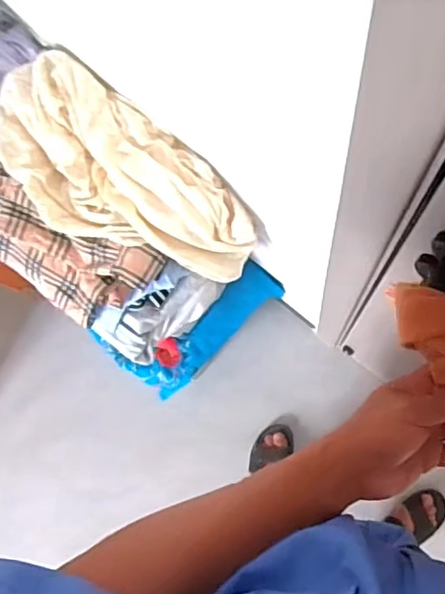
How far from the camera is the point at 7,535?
163.4 cm

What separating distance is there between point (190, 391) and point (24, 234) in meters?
0.82

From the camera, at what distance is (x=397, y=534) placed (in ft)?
1.81

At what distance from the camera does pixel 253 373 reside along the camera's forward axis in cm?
157.0

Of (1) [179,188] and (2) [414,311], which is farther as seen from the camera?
(1) [179,188]

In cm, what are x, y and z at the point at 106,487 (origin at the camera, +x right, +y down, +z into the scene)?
(-33.8, 56.2, 164.6)

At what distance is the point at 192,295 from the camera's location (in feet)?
3.10

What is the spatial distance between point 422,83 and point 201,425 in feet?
4.61

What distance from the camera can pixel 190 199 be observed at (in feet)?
2.76

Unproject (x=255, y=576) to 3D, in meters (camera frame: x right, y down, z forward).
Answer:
(0.023, 0.191, 0.366)

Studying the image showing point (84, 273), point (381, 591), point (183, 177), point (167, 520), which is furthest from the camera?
point (84, 273)

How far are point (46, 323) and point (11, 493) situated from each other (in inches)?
19.99

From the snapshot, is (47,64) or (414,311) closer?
(414,311)

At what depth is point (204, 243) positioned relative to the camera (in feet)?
2.92

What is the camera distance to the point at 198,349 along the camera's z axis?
1.31 metres

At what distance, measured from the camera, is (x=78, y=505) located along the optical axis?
64.65 inches

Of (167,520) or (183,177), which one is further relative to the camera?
(183,177)

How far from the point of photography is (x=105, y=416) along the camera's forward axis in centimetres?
165.2

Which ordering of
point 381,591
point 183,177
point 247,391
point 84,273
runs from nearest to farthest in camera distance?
point 381,591, point 183,177, point 84,273, point 247,391

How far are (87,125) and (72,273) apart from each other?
0.22m

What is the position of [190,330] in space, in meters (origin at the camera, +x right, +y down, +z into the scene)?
(-0.071, 0.080, 1.308)

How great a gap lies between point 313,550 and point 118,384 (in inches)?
52.31

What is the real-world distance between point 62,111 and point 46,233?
0.18 metres
